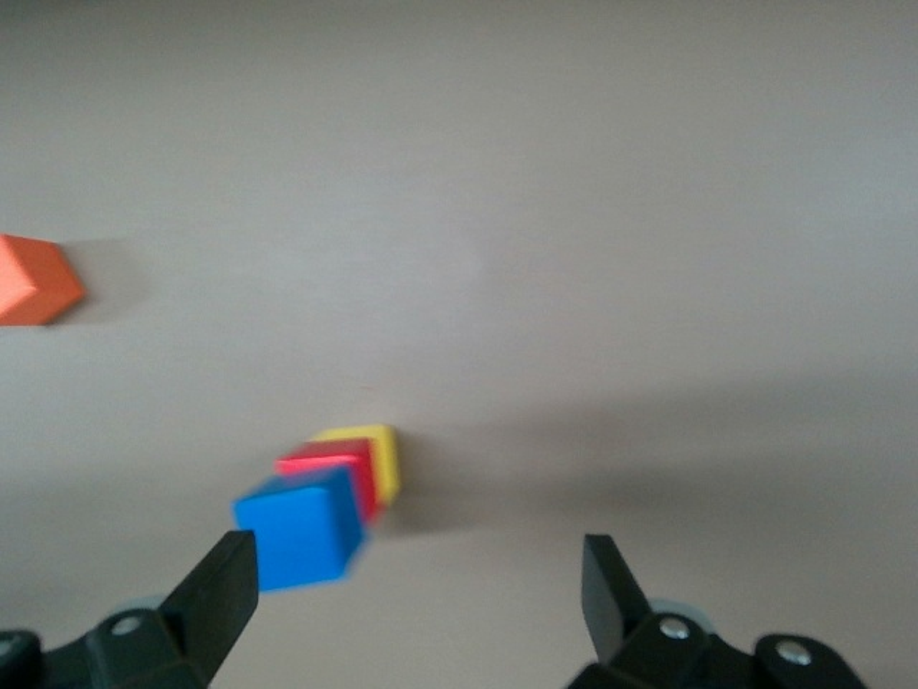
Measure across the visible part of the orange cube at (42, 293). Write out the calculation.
Physical size ≈ 6.5 cm
Edges: (42, 240), (42, 323)
Size in pixels = 323 − 240 = 83 px
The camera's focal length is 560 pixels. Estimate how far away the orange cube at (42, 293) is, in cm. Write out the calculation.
Distance = focal length × physical size ÷ size in pixels = 560 × 6.5 ÷ 83 = 43.9 cm
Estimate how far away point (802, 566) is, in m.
0.40
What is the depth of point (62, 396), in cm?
44.7
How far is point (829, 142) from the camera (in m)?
0.39
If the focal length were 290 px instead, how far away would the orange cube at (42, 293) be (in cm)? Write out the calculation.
Distance = focal length × physical size ÷ size in pixels = 290 × 6.5 ÷ 83 = 22.7 cm
